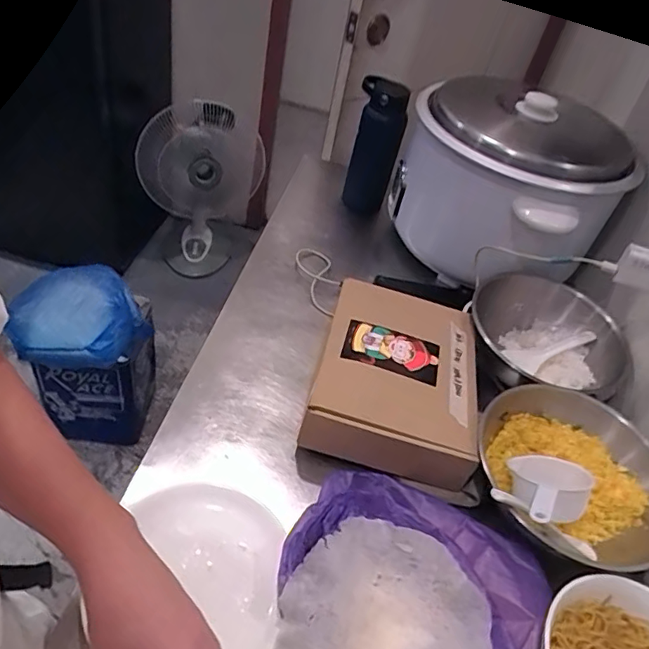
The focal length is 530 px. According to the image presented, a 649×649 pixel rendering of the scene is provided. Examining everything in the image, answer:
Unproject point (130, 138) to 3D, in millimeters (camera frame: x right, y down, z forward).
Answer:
(-630, -607, 1740)

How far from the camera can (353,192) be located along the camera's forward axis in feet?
3.525

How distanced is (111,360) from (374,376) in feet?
2.465

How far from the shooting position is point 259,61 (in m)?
1.815

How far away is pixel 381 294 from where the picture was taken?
79.2 cm

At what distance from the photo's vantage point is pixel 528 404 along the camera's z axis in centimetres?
69.8

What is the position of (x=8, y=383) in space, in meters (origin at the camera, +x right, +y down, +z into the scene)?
(-0.241, 0.045, 0.408)

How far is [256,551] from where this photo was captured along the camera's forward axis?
55.1 centimetres

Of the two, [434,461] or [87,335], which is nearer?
[434,461]

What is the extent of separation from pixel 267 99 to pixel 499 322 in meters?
1.341

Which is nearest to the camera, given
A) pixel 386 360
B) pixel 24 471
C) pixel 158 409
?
pixel 24 471

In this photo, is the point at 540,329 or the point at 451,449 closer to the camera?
the point at 451,449

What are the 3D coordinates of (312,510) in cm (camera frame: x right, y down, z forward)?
(-1.2, 19.3, 55.6)

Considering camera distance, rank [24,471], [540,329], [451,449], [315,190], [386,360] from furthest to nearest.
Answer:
[315,190], [540,329], [386,360], [451,449], [24,471]

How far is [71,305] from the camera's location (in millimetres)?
1203

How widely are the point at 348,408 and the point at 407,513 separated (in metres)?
0.127

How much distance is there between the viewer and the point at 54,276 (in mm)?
1238

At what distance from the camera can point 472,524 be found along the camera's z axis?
587mm

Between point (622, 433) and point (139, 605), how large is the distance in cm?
57.4

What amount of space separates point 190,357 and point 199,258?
1.480ft

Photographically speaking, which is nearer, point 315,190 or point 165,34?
point 315,190

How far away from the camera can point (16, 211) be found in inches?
75.91

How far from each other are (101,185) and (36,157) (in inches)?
9.82
